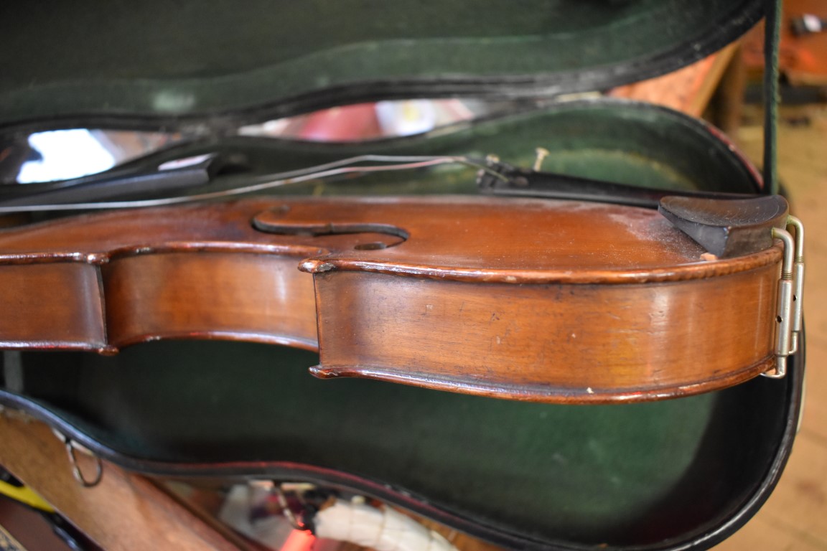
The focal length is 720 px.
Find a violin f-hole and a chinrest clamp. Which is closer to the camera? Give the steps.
Violin f-hole: pixel (328, 228), depth ≈ 24.4 cm
Chinrest clamp: pixel (788, 295), depth ≈ 18.2 cm
Compare the depths: 18.2 < 24.4
Answer: chinrest clamp
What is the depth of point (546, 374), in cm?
17.7
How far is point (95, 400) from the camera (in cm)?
31.4
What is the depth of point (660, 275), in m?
0.164
